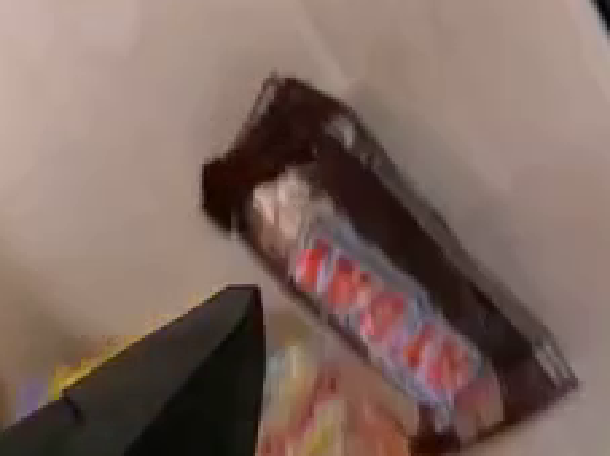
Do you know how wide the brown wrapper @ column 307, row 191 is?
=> 3.3 cm.
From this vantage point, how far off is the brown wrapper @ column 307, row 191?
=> 18.0 cm.
